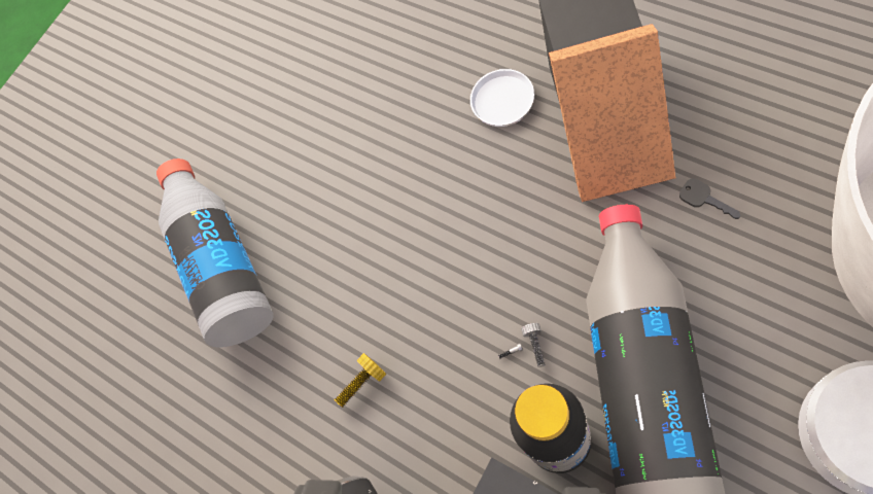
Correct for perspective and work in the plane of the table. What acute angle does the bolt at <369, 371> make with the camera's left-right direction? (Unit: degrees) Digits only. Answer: 46
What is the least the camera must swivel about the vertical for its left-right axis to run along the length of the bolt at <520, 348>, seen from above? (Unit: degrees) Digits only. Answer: 22
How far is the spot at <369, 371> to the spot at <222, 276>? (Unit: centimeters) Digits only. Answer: 13.7
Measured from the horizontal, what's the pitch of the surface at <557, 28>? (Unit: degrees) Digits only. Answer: 0
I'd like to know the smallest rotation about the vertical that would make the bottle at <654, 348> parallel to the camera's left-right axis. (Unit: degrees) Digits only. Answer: 86
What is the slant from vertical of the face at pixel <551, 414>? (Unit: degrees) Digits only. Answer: 90
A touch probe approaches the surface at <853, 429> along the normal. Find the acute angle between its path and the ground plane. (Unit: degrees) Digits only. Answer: 90
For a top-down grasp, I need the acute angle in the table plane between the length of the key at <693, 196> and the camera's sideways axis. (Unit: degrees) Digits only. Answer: 38
